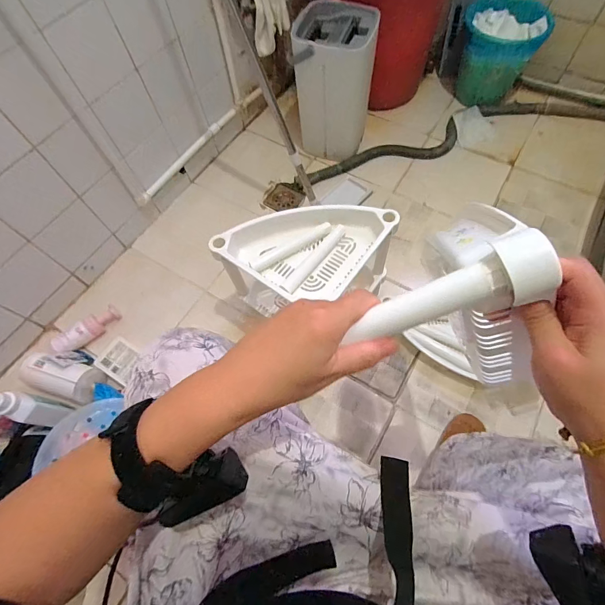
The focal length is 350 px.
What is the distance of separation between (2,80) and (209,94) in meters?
0.57

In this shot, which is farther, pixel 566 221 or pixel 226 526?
pixel 566 221

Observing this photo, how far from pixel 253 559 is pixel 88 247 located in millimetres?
949

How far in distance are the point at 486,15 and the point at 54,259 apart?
1617 mm

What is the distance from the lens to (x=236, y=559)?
374mm

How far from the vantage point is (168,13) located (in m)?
0.89

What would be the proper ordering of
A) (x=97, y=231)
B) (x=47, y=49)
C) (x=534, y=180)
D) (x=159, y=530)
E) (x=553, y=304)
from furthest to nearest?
(x=534, y=180) > (x=97, y=231) > (x=47, y=49) > (x=159, y=530) > (x=553, y=304)

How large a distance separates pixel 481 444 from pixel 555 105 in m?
1.36

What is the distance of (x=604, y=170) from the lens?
1.18 meters

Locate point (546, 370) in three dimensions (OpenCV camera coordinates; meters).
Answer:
(0.168, 0.046, 0.237)

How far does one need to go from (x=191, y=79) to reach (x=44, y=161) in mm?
471

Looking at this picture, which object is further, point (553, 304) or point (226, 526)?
point (226, 526)

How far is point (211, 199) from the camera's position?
1.19 m

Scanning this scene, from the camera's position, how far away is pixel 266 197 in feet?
3.95

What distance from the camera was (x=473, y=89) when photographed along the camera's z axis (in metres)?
1.27

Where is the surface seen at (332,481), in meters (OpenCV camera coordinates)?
(0.032, 0.183, 0.366)

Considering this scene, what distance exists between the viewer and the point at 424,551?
1.167 feet

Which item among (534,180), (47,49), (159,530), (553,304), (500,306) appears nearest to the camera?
(553,304)

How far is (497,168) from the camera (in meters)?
1.21

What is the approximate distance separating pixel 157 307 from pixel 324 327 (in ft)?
2.99

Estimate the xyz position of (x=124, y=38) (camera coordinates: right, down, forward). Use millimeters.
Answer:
(-414, -619, 835)

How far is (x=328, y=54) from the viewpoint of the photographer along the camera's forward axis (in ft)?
3.04

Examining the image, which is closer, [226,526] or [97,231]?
[226,526]
